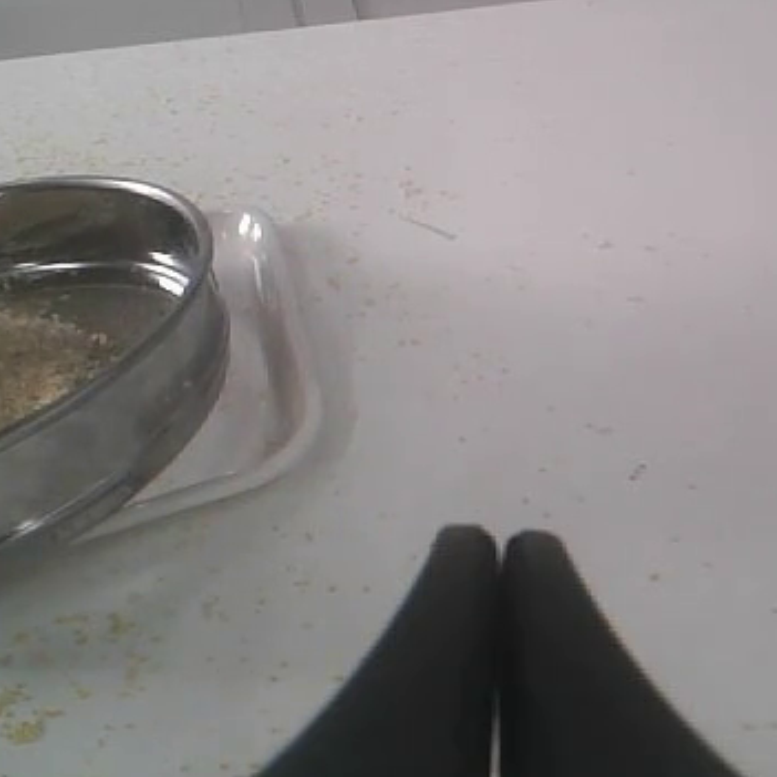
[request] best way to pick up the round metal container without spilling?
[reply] Grip the rim, keep it level, move slowly.
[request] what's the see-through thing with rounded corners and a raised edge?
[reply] It looks like a shallow clear or whitish plastic tray.
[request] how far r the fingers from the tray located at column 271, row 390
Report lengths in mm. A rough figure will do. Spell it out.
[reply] Three hundred two millimetres
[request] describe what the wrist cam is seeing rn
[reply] A white work surface with tan and yellowish crumbs scattered over it. On the left, a round metal pan or sieve holding brown granular material sits on a clear or whitish tray, partly out of frame. Two dark gripper fingers are closed together at the bottom.
